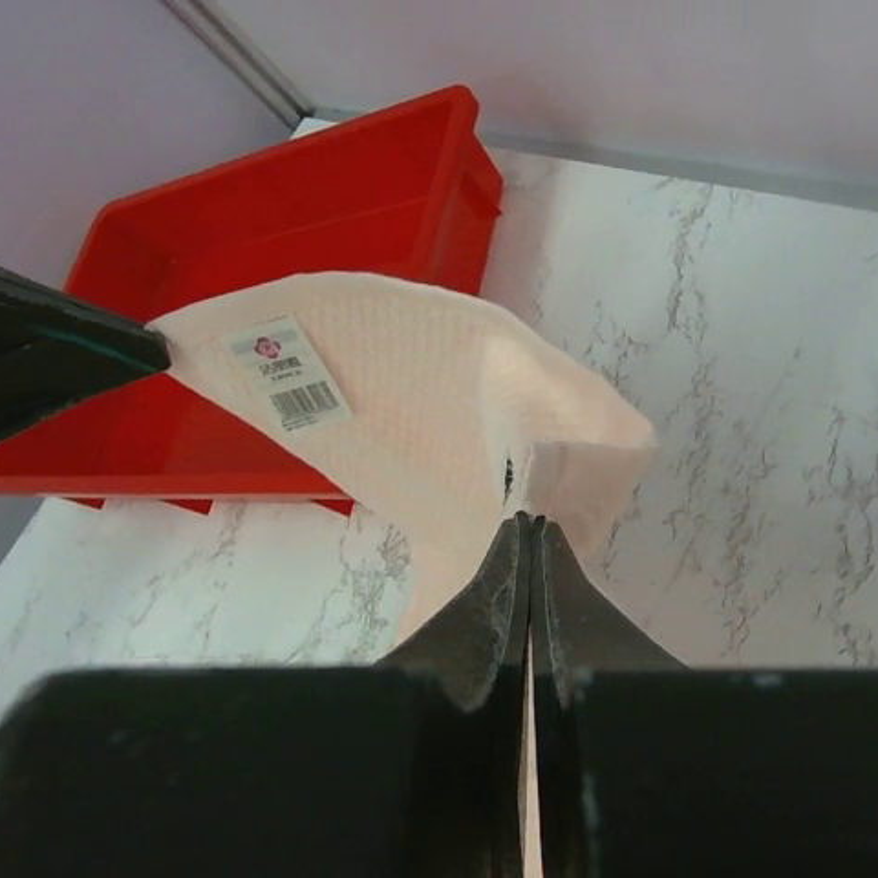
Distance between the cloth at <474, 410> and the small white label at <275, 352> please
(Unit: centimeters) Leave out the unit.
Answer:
8.1
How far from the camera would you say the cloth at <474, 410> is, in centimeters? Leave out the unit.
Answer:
21.8
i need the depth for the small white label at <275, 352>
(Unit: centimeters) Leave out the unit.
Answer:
24.8
